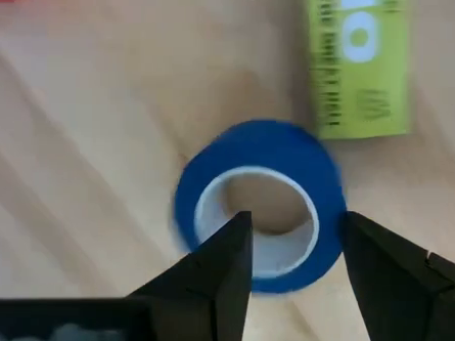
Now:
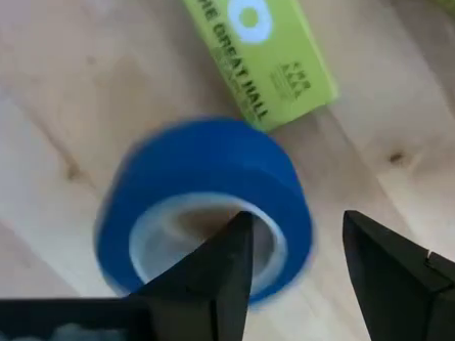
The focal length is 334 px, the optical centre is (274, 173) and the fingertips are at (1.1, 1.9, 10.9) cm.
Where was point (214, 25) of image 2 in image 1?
[326, 32]
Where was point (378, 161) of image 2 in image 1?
out of view
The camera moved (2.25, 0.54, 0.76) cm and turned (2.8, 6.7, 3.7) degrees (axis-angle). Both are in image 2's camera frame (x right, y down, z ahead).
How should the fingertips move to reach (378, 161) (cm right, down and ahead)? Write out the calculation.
Same point in image 1: out of view, so can't triangulate
Depth by eye ~ 12.0 cm
Right of the camera = (x - centre x) * depth / focal length = (378 - 274) * 12.0 / 334 = 3.7 cm
Down from the camera = (y - centre y) * depth / focal length = (161 - 173) * 12.0 / 334 = -0.4 cm
From the fingertips = (right, down, depth) - fingertips = (3.7, -0.4, 12.0) - (1.1, 1.9, 10.9) = (2.6, -2.3, 1.1) cm
Would the fingertips close on that exact spot? no
